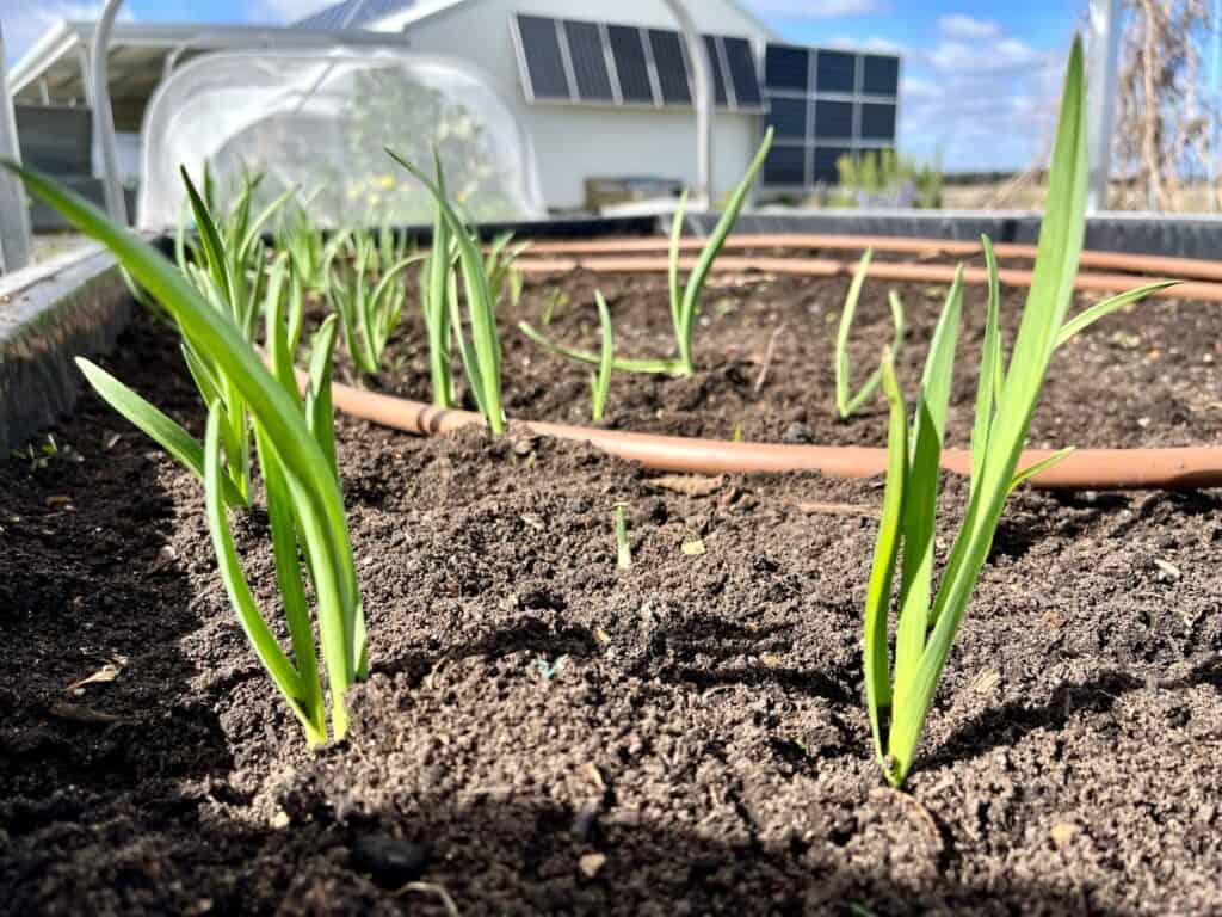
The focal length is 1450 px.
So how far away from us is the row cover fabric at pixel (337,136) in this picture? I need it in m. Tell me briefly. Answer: 3.97 metres from the camera.
